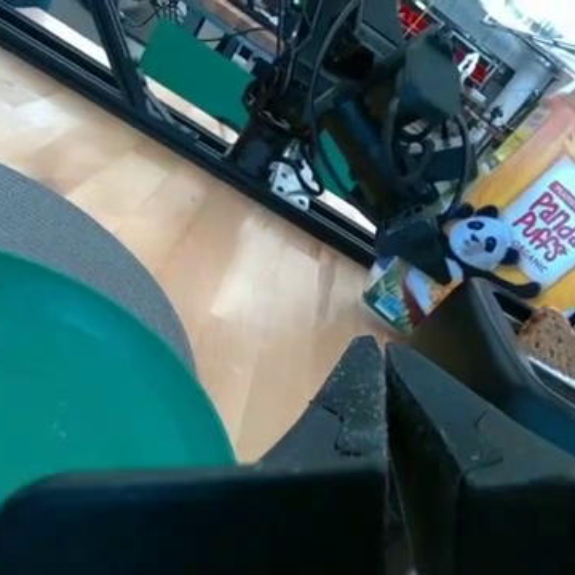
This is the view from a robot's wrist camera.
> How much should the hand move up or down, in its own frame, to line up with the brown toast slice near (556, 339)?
Down by 3.4 inches.
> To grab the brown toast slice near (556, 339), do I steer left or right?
Right.
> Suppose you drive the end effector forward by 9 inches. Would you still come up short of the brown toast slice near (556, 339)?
Nope.
